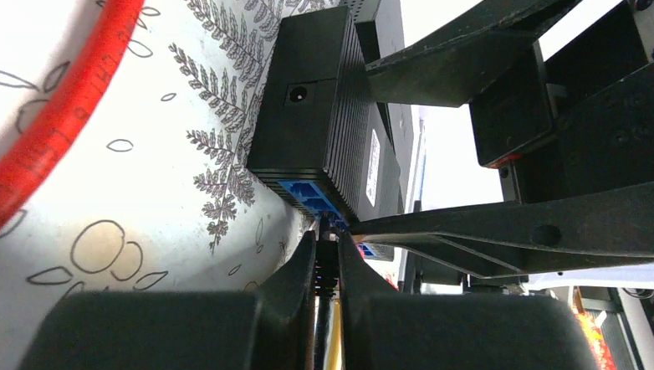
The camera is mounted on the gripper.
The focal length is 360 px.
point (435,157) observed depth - 0.788 m
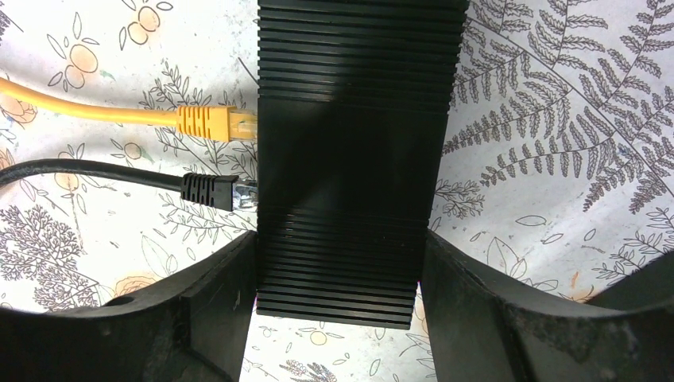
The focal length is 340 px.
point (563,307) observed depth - 0.066 m
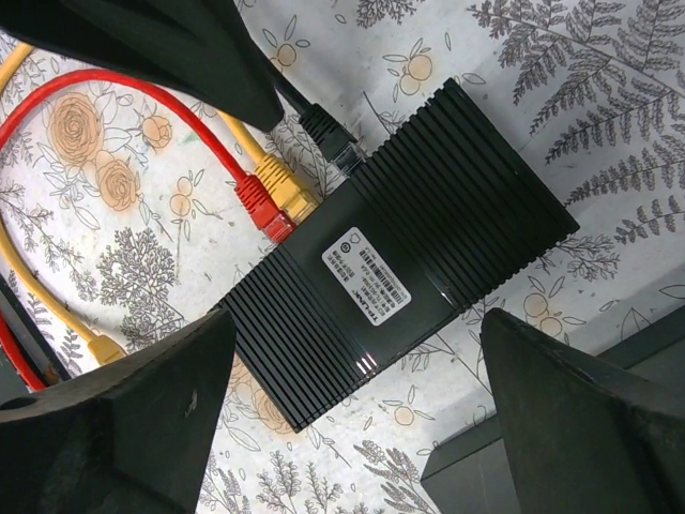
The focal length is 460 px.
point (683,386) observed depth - 0.142 m
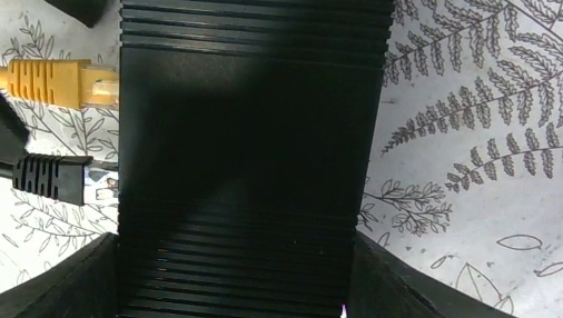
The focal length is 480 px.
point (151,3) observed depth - 0.114 m
